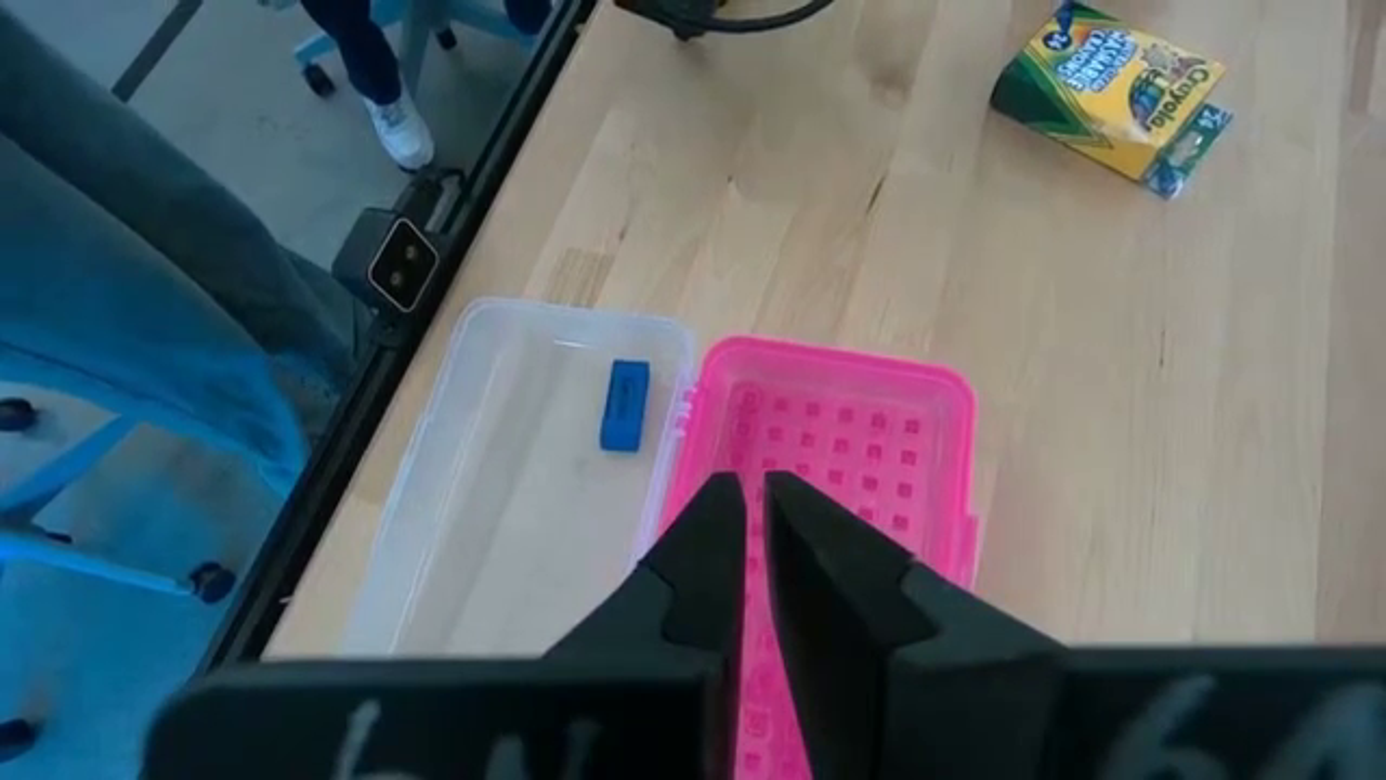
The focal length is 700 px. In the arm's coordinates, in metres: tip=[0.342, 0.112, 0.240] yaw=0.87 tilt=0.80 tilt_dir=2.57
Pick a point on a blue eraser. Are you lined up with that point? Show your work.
Blue eraser: pixel (624, 406)
Going straight down, the gripper lands at: (782, 643)
Error right in the picture ≈ -0.077 m
Error up in the picture ≈ 0.119 m
Picture right, in the arm's axes = (cos(yaw), sin(yaw)) = (cos(0.87), sin(0.87)) = (0.645, 0.764)
Picture up, in the arm's axes = (-sin(yaw), cos(yaw)) = (-0.764, 0.645)
Move = error right · picture right + error up · picture up = -0.077 · (0.645, 0.764) + 0.119 · (-0.764, 0.645) = (-0.141, 0.018) m
New position = tip + move = (0.342, 0.112) + (-0.141, 0.018) = (0.201, 0.130) m
Length of the move = √((-0.141)² + 0.018²) = 0.142 m
Lined up (within 0.02 m)? 0.142 ≥ 0.02, so no
